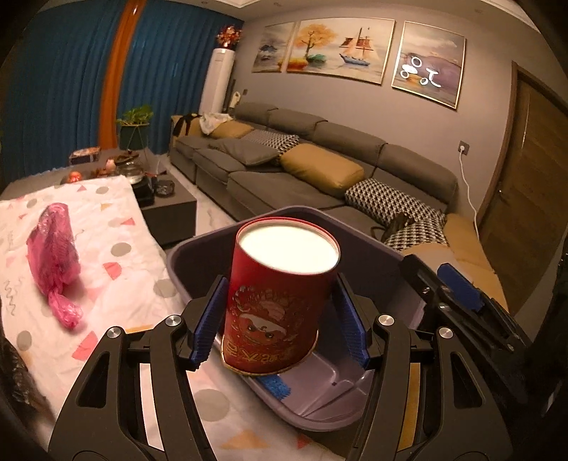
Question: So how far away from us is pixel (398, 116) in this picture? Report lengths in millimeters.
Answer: 1404

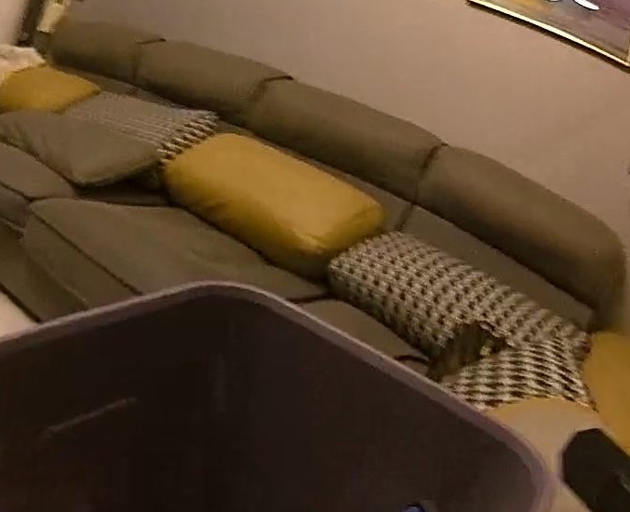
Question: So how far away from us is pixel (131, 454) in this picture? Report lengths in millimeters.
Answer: 304

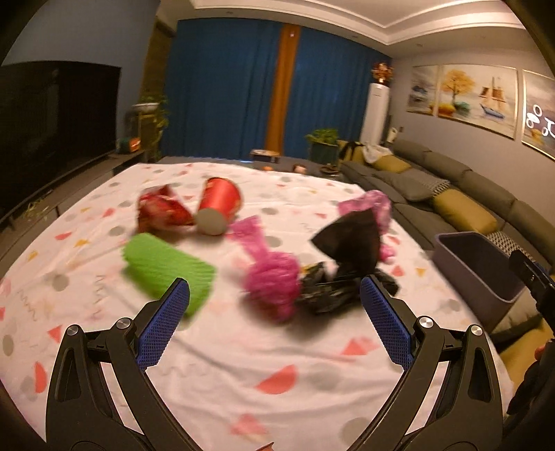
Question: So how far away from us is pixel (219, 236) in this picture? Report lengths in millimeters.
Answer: 311

